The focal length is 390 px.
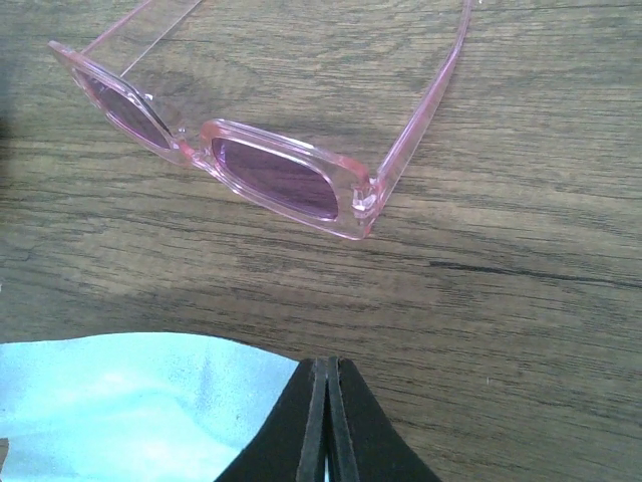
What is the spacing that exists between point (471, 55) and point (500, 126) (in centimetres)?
3.5

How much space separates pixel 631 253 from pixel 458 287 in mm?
55

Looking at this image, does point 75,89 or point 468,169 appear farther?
point 75,89

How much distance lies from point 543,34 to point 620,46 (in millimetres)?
27

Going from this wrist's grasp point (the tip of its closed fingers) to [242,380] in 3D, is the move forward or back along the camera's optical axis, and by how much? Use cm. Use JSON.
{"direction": "forward", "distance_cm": 2.4}

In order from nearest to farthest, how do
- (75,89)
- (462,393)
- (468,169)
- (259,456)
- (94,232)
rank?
1. (259,456)
2. (462,393)
3. (468,169)
4. (94,232)
5. (75,89)

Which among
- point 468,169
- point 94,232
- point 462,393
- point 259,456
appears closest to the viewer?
point 259,456

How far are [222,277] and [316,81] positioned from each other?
0.094 meters

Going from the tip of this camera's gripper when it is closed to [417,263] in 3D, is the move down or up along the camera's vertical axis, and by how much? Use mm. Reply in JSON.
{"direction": "up", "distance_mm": 26}

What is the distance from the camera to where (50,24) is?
0.224m

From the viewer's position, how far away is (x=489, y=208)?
0.139m

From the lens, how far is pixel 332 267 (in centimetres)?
14.5

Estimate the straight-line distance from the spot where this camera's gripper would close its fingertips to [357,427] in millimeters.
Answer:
34

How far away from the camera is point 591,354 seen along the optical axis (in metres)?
0.119

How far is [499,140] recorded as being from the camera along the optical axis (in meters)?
0.146

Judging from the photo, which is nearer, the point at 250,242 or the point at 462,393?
the point at 462,393

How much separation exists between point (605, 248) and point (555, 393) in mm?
50

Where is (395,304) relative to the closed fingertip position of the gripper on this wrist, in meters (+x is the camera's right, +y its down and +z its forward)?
(0.025, -0.012, 0.041)

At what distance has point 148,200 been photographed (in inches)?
6.78

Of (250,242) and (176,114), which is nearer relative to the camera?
(250,242)

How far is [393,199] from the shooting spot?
148 mm

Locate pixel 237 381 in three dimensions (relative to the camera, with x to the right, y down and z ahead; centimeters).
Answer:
(-2.5, 4.3, 12.0)

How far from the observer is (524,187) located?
0.455 ft

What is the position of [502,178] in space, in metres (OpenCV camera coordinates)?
(0.066, -0.023, 0.141)

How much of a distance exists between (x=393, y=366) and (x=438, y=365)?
15mm

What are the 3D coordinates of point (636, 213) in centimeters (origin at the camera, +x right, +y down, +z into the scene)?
(10.5, -0.9, 12.8)

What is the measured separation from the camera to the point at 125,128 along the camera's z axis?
177mm
